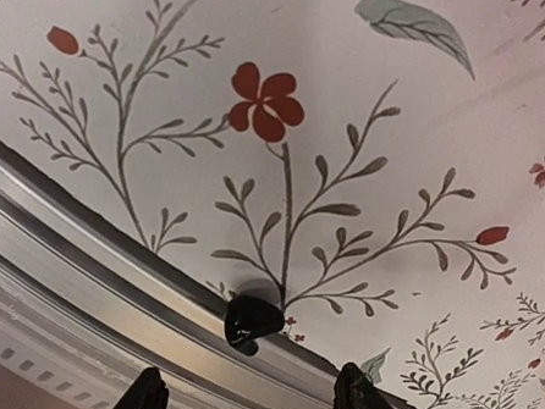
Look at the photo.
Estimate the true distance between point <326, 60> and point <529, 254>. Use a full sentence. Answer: The vector from point <326, 60> to point <529, 254> has a length of 0.095 m.
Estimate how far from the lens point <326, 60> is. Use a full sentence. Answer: From the viewpoint of this photo, point <326, 60> is 0.085 m away.
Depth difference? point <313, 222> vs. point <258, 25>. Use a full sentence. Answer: The depth of point <313, 222> exceeds that of point <258, 25> by 0.031 m.
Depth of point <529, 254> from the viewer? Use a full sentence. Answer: Judging by eye, point <529, 254> is 0.120 m from the camera.
